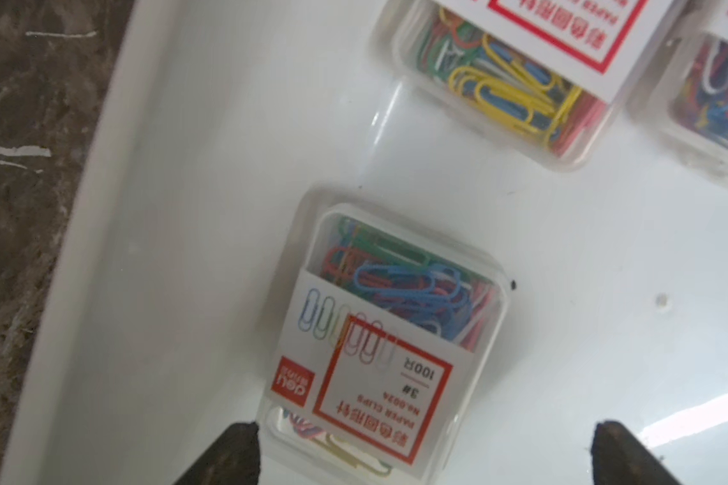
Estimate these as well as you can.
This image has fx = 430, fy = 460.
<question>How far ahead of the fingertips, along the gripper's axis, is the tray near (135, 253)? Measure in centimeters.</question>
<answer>6.2 centimeters</answer>
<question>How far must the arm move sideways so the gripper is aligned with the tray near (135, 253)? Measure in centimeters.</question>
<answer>9.9 centimeters to the left</answer>
